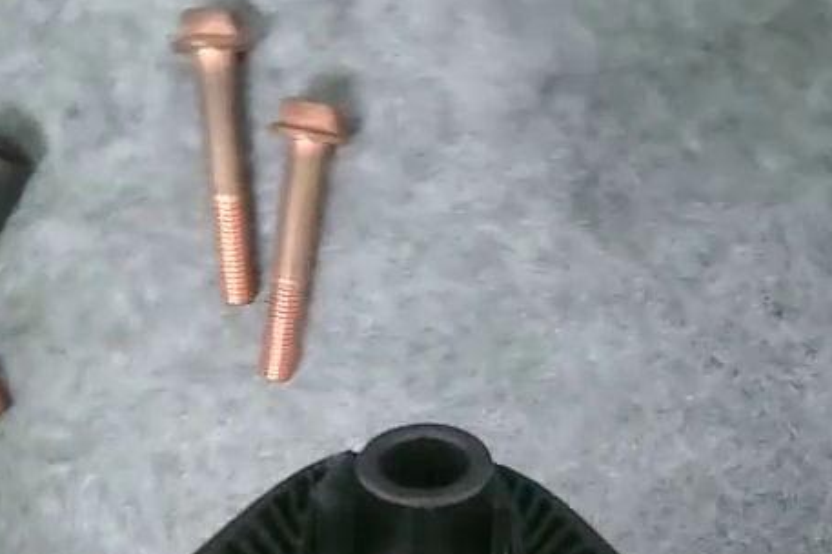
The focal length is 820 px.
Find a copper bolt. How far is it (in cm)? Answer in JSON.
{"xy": [212, 37], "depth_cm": 20.5}
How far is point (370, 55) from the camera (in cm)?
21.5
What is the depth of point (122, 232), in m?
0.231
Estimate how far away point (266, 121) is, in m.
0.221
